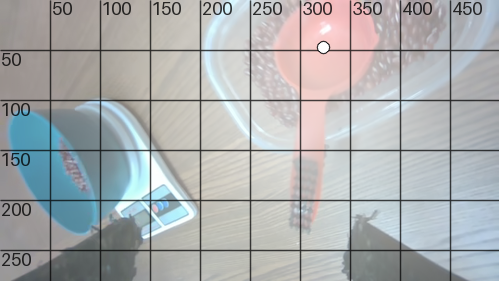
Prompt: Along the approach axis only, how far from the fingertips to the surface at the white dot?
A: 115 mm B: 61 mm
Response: A: 115 mm

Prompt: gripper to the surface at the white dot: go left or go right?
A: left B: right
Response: B: right

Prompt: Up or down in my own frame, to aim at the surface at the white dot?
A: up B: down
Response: A: up

